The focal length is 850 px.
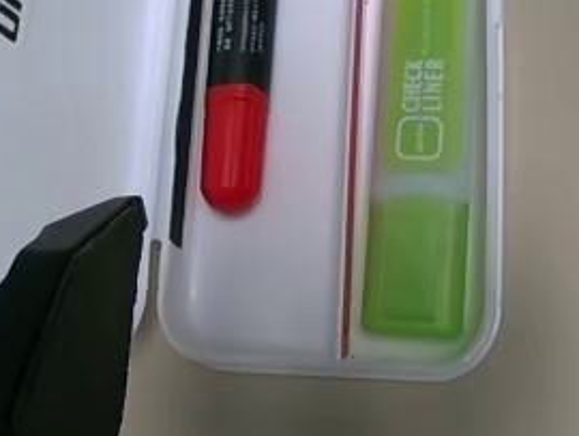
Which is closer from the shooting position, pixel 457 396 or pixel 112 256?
pixel 112 256

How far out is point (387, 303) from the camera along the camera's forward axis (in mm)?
216

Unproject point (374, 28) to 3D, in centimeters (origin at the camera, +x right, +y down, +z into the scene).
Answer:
(2.4, -5.3, 23.7)

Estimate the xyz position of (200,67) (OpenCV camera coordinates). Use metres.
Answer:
(-0.025, -0.043, 0.241)

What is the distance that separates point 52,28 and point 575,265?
145mm

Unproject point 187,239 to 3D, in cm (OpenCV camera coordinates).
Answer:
(-2.8, 0.6, 23.4)

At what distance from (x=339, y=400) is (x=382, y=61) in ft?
0.30

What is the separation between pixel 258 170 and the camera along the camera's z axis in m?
0.23

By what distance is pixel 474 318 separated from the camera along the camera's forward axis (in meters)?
0.21

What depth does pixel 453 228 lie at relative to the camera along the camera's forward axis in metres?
0.22

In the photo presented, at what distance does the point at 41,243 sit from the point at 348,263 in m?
0.13

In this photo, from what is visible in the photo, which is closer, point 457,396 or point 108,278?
point 108,278

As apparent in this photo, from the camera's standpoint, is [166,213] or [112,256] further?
[166,213]

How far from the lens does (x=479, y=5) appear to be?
0.23 m

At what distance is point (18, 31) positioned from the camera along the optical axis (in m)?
0.21

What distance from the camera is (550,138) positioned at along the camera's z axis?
220mm

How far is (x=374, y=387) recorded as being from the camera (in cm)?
21.7

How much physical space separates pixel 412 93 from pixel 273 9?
0.05 metres

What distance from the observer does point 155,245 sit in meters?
0.23

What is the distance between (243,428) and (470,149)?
0.09m

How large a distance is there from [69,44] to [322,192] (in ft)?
0.25
